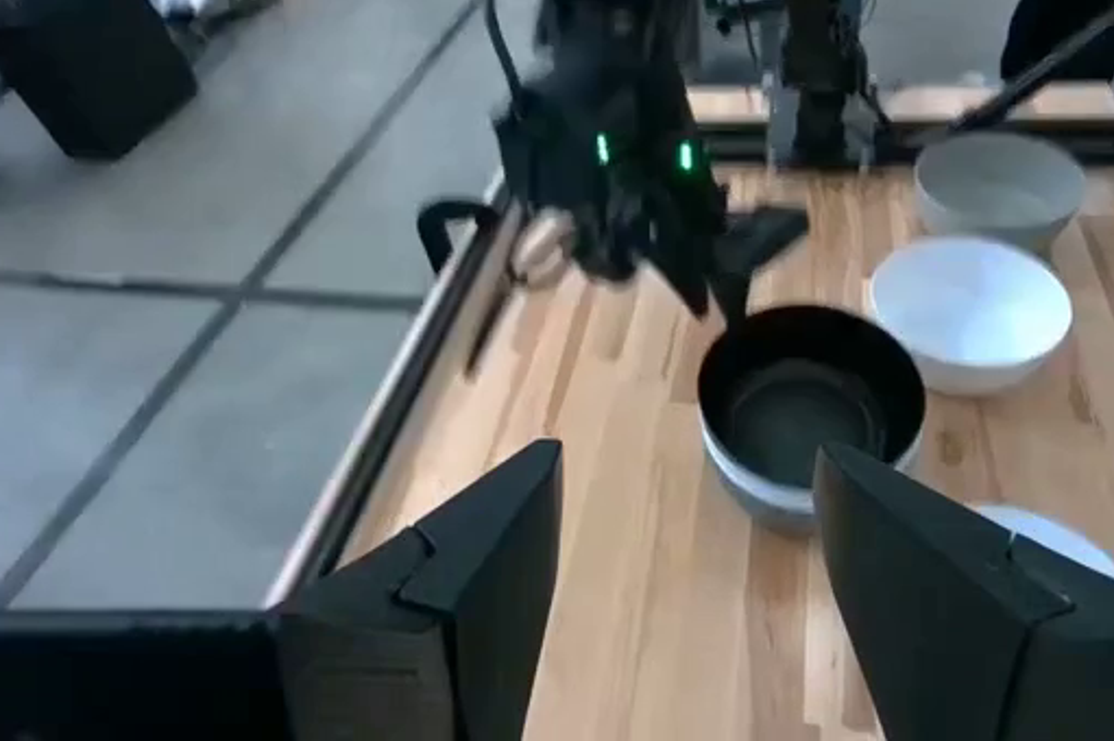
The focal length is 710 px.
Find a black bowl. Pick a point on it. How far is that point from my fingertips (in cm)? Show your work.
Where the fingertips would meet: pixel (702, 477), depth ≈ 11.0 cm
Black bowl: pixel (809, 402), depth ≈ 55.4 cm
Forward = object depth - fingertip depth = 55.4 - 11.0 = 44.4 cm
Right of the fingertips ≈ 12.5 cm
Down from the fingertips ≈ 1.9 cm
Total distance = √(forward² + right² + down²) = √(44.4² + 12.5² + 1.9²) = 46.2 cm
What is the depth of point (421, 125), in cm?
281.8
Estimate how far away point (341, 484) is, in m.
0.588
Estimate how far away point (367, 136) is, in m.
2.805
